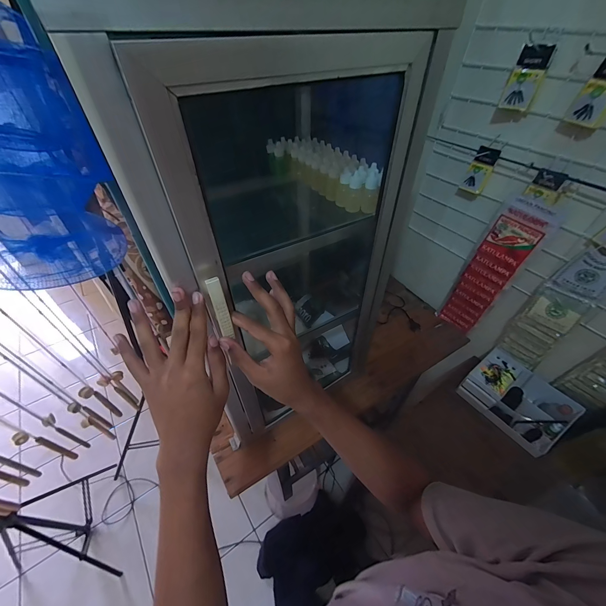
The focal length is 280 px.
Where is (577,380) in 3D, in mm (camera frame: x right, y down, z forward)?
(634, 179, 635)

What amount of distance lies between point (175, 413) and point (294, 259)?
21.37 inches

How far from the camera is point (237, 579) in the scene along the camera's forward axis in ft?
3.395

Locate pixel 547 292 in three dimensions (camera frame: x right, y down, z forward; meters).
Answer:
(0.546, -0.023, 0.616)

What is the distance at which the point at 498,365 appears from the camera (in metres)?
0.762

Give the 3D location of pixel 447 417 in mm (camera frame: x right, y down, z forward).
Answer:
(389, 309, 740)

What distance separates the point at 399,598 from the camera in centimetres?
26.7

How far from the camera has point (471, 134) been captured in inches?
25.30

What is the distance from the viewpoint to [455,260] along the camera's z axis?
2.590ft

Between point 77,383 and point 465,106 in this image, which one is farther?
point 77,383

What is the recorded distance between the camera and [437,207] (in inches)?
31.21

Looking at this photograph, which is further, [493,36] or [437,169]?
[437,169]

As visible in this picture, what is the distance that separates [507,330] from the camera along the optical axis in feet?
2.369

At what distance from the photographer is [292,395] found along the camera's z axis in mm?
331

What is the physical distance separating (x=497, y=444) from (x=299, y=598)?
3.038ft

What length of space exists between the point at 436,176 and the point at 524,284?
1.172 feet

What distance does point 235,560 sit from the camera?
1.066 meters

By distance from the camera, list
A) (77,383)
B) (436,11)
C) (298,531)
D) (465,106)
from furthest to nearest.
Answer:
(298,531) > (77,383) > (465,106) > (436,11)

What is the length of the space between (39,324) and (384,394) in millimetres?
888

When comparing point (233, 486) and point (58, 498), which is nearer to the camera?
point (233, 486)

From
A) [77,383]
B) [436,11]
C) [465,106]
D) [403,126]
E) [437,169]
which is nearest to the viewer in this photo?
[436,11]

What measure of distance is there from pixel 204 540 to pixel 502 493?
70.4cm

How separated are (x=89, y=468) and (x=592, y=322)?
189.9 cm
